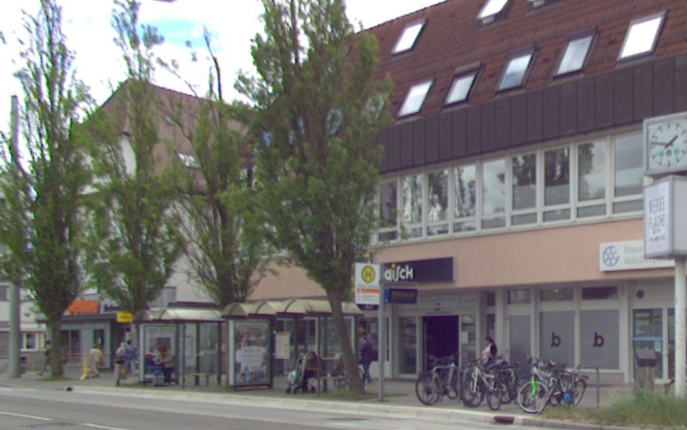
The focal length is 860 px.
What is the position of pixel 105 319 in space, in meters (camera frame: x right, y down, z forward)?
(-12.36, 5.51, 48.77)

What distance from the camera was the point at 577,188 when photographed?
2407 centimetres

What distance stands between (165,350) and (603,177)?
17.5 m

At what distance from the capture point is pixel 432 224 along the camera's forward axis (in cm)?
2872

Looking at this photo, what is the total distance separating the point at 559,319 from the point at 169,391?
1377cm

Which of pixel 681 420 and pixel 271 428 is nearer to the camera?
pixel 681 420

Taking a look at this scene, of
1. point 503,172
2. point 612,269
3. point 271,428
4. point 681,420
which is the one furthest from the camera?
point 503,172

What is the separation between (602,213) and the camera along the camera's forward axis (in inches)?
917

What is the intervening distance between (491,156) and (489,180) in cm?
107

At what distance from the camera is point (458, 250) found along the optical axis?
89.7ft

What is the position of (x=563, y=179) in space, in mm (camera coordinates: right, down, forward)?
(7438, -1232, 28638)

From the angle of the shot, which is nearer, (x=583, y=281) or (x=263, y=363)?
(x=583, y=281)

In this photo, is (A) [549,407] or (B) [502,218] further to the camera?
(B) [502,218]

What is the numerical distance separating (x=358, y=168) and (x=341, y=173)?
0.53 m

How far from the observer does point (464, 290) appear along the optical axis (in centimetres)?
2810

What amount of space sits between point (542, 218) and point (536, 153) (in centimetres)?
190

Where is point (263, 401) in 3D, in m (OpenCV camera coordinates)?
(-2.05, 4.75, 22.89)

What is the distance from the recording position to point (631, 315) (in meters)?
23.3

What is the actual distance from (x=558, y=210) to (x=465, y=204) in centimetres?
713

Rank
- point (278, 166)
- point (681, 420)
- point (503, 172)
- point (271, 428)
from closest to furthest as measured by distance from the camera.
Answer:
point (681, 420) → point (271, 428) → point (278, 166) → point (503, 172)

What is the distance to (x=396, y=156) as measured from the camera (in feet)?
97.1

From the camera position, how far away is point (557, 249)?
2410 centimetres

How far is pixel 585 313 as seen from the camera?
80.7 feet
